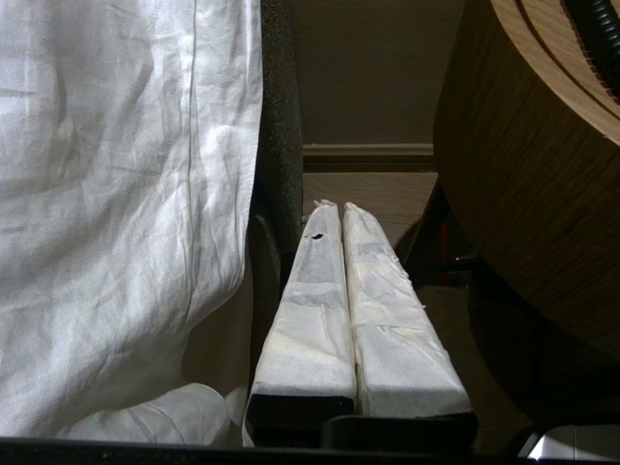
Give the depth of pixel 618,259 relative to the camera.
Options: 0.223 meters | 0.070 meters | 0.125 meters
0.223 meters
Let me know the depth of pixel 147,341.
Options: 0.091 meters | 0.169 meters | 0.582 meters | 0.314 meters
0.169 meters
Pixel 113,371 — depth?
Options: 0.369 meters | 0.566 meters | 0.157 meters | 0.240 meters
0.157 meters
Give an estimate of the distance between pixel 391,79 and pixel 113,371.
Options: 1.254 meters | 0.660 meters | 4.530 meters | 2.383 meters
0.660 meters
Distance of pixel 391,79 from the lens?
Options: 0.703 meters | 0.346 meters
0.703 meters
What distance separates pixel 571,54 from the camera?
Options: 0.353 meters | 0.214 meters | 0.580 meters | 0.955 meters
0.214 meters
